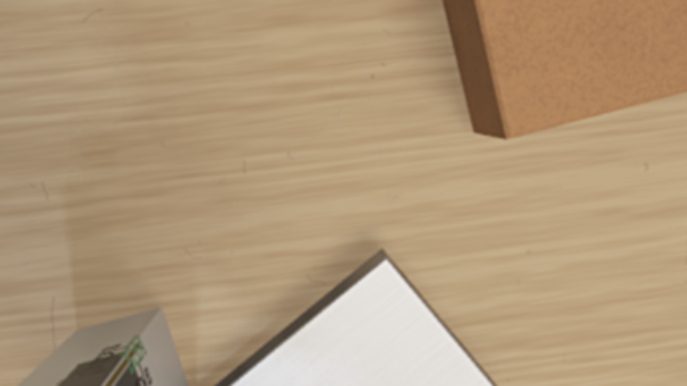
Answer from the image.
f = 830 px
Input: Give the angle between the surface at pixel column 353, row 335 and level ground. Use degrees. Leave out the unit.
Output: 0
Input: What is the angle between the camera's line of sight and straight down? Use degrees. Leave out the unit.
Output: 6
